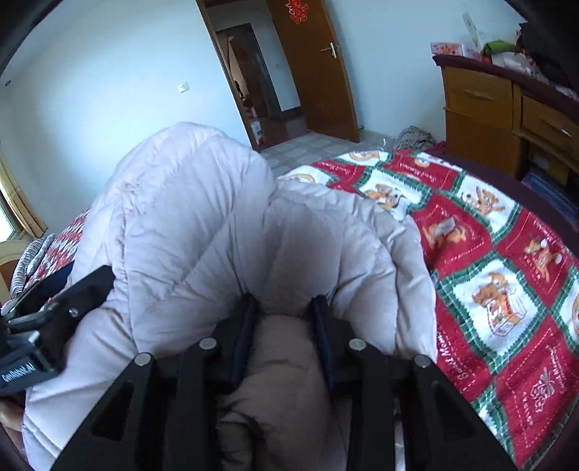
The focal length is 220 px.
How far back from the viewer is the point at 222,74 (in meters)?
1.757

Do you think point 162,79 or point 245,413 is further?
point 162,79

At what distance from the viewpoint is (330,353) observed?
6.9cm

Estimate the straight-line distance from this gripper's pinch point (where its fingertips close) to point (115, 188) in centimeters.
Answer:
15.0

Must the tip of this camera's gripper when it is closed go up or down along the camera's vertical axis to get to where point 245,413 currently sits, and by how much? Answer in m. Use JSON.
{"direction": "down", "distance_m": 0.021}

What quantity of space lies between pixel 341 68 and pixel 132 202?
2098 millimetres

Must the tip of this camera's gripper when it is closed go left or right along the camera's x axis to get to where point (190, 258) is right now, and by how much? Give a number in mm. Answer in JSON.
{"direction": "left", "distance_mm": 52}

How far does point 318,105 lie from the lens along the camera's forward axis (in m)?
2.149

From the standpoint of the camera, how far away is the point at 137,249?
0.112 meters

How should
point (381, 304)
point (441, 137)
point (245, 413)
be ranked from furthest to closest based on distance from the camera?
point (441, 137), point (381, 304), point (245, 413)

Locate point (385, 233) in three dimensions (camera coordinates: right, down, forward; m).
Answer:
(0.063, -0.007, 0.130)

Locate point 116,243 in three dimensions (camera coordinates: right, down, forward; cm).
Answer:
(-11.2, -0.1, 12.0)

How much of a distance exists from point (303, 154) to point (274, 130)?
1162mm

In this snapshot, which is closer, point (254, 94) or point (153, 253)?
point (153, 253)

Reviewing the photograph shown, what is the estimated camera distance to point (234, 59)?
8.222ft

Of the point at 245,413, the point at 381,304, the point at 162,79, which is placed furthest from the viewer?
the point at 162,79

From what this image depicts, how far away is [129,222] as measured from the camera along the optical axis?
0.121 meters

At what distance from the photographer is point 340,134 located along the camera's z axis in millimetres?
2128

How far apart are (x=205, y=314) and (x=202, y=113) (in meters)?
2.409

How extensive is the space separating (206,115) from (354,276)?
241.8 cm

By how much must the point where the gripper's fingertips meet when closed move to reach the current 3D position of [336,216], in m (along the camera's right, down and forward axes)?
(0.031, -0.053, 0.003)

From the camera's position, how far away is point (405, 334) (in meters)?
0.081

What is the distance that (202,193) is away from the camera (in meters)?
0.126

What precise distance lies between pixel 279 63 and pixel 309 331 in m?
4.257

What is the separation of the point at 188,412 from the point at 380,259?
110 mm

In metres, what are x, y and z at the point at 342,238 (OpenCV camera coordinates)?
(0.032, -0.003, 0.121)

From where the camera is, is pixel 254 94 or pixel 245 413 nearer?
pixel 245 413
